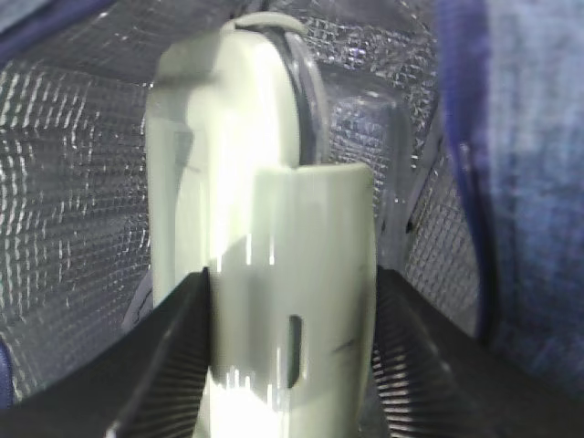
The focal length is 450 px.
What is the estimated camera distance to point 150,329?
0.281ft

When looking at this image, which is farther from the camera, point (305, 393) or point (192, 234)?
point (192, 234)

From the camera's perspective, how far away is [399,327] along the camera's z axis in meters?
0.092

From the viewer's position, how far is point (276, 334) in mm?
94

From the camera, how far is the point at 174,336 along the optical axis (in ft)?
0.275

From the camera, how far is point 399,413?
93mm

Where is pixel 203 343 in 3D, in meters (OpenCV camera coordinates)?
(-0.021, 0.032, 0.103)

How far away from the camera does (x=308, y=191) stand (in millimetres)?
89

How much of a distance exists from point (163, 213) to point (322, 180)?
2.69 inches

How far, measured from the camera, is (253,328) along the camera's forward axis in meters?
0.097

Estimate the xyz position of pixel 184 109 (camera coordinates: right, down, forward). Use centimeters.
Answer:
(-2.7, -2.3, 11.3)

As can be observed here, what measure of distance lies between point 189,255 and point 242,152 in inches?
1.72

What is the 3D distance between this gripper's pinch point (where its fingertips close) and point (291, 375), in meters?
0.029

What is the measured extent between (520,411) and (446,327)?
2.7cm

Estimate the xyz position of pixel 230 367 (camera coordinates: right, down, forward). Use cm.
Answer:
(-1.5, 3.8, 10.3)

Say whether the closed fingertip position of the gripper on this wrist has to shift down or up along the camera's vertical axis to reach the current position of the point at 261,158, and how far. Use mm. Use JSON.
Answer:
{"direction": "up", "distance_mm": 34}

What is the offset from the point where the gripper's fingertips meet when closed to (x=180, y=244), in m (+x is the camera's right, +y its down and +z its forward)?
(-0.032, -0.013, 0.008)

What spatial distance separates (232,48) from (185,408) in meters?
0.075

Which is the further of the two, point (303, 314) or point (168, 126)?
point (168, 126)

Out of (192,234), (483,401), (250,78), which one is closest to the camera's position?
(483,401)

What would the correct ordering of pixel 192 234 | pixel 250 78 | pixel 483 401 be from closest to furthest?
pixel 483 401 < pixel 250 78 < pixel 192 234

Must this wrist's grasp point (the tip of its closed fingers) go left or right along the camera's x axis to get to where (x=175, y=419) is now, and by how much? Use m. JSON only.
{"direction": "left", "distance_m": 0.021}

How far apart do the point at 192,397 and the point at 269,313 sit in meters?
0.025

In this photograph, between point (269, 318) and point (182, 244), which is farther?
point (182, 244)

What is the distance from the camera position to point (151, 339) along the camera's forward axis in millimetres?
82

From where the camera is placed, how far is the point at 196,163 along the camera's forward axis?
113mm
